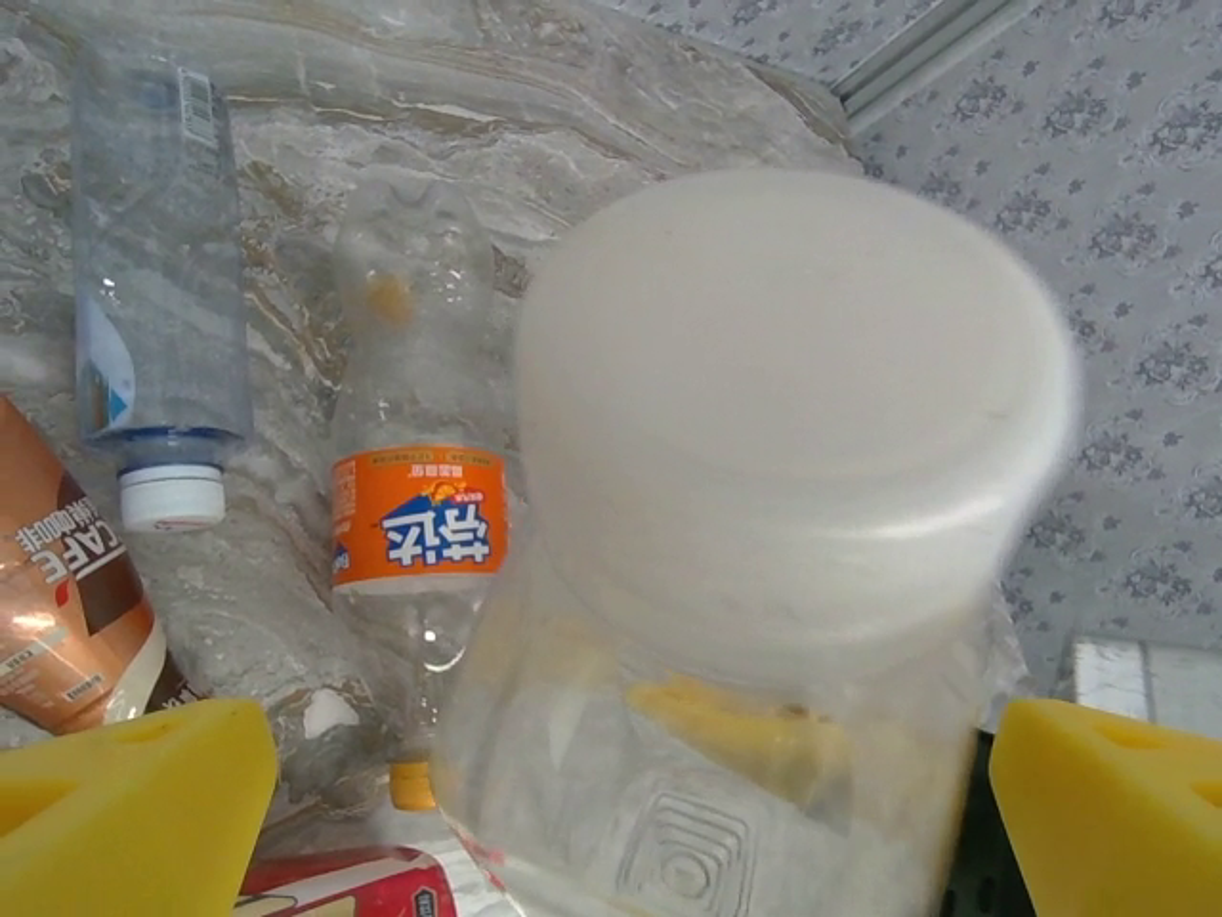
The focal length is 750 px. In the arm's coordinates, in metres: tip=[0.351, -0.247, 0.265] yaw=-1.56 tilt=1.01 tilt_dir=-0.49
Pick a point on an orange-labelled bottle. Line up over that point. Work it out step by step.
Orange-labelled bottle: pixel (422, 537)
Going straight down, the gripper lands at: (226, 758)
Error right in the picture ≈ 0.040 m
Error up in the picture ≈ 0.076 m
Picture right, in the arm's axes = (cos(yaw), sin(yaw)) = (cos(-1.56), sin(-1.56)) = (0.011, -1.000)
Picture up, in the arm's axes = (-sin(yaw), cos(yaw)) = (1.000, 0.011)
Move = error right * picture right + error up * picture up = 0.040 * (0.011, -1.000) + 0.076 * (1.000, 0.011) = (0.076, -0.039) m
New position = tip + move = (0.351, -0.247) + (0.076, -0.039) = (0.427, -0.286) m
Length of the move = sqrt(0.076^2 + (-0.039)^2) = 0.085 m
Lined up already (within 0.02 m)? 0.085 >= 0.02, so no
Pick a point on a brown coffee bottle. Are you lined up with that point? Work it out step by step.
Brown coffee bottle: pixel (58, 612)
Going straight down, the gripper lands at: (226, 758)
Error right in the picture ≈ -0.063 m
Error up in the picture ≈ 0.039 m
Picture right, in the arm's axes = (cos(yaw), sin(yaw)) = (cos(-1.56), sin(-1.56)) = (0.011, -1.000)
Picture up, in the arm's axes = (-sin(yaw), cos(yaw)) = (1.000, 0.011)
Move = error right * picture right + error up * picture up = -0.063 * (0.011, -1.000) + 0.039 * (1.000, 0.011) = (0.038, 0.063) m
New position = tip + move = (0.351, -0.247) + (0.038, 0.063) = (0.389, -0.184) m
Length of the move = sqrt(0.038^2 + 0.063^2) = 0.074 m
Lined up (within 0.02 m)? 0.074 >= 0.02, so no
